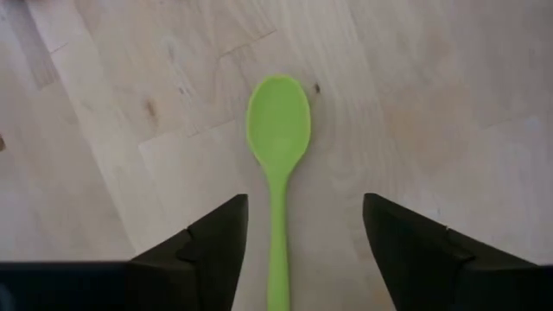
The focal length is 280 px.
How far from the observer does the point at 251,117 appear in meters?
0.188

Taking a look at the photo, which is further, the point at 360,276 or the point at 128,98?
the point at 128,98

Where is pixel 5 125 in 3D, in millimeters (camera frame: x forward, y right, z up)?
(259, -254, 29)

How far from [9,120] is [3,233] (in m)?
0.121

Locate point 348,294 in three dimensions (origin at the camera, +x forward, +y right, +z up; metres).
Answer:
(0.206, 0.053, -0.102)

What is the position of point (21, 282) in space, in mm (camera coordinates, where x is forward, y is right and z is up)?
(35, -32, -16)

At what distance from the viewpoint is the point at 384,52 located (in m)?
0.174

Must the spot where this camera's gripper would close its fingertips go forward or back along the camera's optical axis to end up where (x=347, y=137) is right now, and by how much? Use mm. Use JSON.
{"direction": "forward", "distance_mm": 78}

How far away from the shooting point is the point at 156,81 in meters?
0.214

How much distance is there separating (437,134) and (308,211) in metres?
0.098

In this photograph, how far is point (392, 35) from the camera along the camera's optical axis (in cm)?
17.1

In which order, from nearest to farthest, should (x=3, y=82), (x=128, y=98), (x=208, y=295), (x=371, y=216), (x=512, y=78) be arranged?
(x=208, y=295) < (x=371, y=216) < (x=512, y=78) < (x=128, y=98) < (x=3, y=82)

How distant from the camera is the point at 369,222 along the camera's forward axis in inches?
3.95

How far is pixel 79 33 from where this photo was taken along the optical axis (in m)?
0.223

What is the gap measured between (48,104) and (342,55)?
0.252m

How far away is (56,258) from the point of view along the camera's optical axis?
27.4 cm

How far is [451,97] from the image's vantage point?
16.9 cm

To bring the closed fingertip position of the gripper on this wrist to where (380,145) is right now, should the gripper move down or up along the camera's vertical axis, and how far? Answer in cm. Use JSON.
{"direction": "up", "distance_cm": 2.6}

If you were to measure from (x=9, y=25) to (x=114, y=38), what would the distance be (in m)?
0.105

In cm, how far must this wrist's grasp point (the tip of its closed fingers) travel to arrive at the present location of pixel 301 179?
9.1

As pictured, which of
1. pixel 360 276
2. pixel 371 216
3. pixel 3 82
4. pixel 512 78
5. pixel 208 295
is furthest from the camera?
pixel 3 82

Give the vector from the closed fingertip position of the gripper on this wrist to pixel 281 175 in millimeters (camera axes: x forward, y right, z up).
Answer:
(81, -8, 6)

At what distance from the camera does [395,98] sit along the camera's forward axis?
0.176m

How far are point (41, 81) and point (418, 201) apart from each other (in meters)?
0.318

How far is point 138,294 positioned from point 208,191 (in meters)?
0.185

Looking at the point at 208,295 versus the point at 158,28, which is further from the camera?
the point at 158,28

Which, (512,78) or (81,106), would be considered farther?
(81,106)
